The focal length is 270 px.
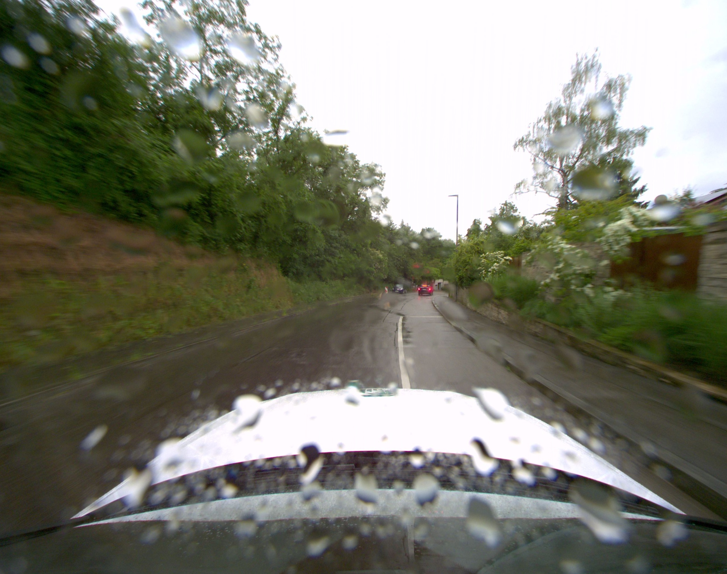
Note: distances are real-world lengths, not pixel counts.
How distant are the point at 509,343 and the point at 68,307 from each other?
375 inches

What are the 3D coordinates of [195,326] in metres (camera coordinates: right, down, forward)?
(-5.62, 1.30, 8.82)

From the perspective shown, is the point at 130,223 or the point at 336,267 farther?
the point at 336,267

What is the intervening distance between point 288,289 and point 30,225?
11281 mm

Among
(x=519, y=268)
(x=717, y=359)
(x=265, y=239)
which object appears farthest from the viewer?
(x=265, y=239)

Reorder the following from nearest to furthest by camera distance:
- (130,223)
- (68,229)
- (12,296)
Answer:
1. (12,296)
2. (68,229)
3. (130,223)

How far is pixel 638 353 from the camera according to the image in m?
4.64

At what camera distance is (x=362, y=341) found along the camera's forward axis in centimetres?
741

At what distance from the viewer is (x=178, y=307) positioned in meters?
8.46

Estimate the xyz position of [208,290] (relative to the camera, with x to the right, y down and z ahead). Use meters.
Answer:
(-5.83, 0.18, 9.90)

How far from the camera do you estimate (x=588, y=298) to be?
669cm

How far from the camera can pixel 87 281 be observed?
6.32 meters

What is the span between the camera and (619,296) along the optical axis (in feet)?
20.8

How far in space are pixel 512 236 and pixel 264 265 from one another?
51.8 feet

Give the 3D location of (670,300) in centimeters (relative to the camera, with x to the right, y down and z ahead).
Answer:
(476, 24, 429)

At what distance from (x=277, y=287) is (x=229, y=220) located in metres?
4.93

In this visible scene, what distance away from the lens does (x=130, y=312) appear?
6980mm

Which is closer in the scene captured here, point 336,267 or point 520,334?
point 520,334

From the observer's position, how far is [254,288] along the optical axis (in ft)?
44.1

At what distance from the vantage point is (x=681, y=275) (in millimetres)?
5195

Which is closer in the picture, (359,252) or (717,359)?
(717,359)

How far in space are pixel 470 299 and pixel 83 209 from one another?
49.4ft

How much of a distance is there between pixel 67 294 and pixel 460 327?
991cm
